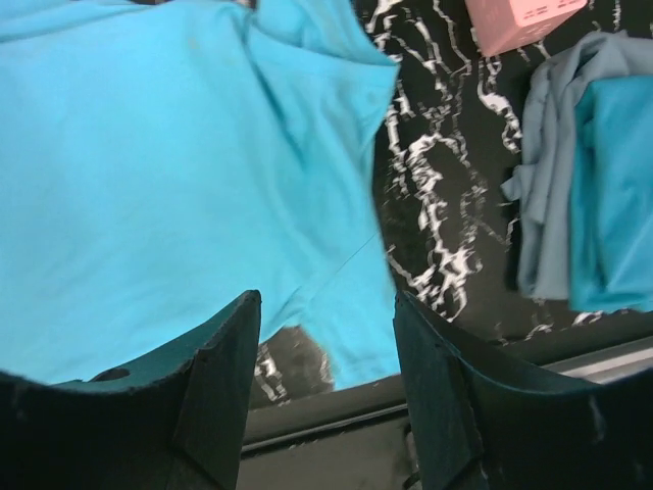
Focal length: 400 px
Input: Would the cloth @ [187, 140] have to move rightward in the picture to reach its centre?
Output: yes
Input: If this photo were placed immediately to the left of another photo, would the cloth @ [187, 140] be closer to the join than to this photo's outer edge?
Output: no
